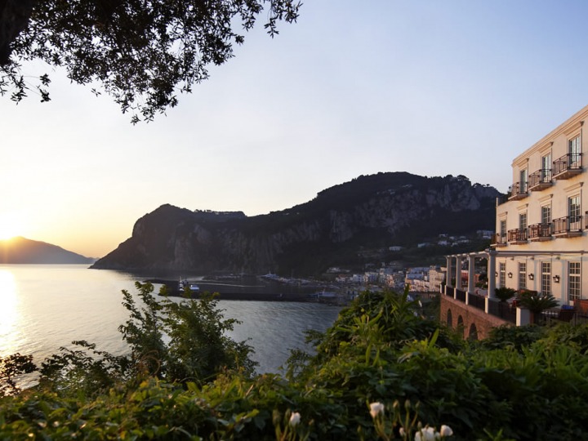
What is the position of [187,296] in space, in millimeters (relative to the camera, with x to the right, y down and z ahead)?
(-2277, 1618, 10098)

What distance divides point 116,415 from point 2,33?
287cm

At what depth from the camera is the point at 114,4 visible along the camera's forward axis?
18.6 feet

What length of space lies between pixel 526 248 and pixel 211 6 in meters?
26.3

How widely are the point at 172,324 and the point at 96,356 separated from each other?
63.9 feet

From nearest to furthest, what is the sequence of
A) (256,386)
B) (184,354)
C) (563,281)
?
(256,386)
(184,354)
(563,281)

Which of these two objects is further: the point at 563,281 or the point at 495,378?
the point at 563,281

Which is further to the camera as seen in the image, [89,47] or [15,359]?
[15,359]

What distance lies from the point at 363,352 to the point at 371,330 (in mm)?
453

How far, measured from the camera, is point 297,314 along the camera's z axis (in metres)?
61.1

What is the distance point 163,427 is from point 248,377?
1815 millimetres

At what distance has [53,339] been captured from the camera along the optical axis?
3857 centimetres

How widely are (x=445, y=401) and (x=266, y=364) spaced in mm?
29387

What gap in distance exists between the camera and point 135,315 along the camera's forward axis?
31.2 ft

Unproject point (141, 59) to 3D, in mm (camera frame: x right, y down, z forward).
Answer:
(-2262, -2383, 6990)

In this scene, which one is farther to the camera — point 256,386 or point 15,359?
point 15,359

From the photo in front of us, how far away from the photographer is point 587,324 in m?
6.03

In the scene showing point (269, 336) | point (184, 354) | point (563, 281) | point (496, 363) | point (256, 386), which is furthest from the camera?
point (269, 336)

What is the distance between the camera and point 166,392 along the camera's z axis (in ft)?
9.52

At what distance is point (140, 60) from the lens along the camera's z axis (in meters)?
7.02

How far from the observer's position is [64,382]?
24.1ft

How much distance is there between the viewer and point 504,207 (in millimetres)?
33872

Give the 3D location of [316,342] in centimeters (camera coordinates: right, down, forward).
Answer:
(25, 143, 573)
